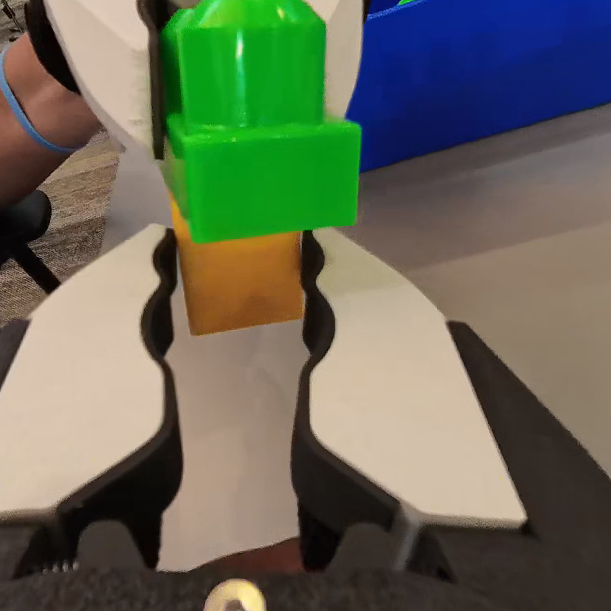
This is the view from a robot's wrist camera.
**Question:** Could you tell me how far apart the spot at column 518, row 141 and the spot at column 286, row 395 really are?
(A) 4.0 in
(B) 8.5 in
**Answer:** B

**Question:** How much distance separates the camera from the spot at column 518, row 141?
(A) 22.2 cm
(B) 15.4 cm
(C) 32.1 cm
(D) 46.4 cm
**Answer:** C

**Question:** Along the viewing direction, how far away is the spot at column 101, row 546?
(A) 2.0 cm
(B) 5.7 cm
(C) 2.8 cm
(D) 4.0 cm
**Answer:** B

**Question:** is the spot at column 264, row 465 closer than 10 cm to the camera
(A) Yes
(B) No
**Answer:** B

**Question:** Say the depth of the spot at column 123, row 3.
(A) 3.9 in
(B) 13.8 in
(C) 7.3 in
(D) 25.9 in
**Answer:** A

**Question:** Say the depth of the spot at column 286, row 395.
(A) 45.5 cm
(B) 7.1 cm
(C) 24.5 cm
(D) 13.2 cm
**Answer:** C

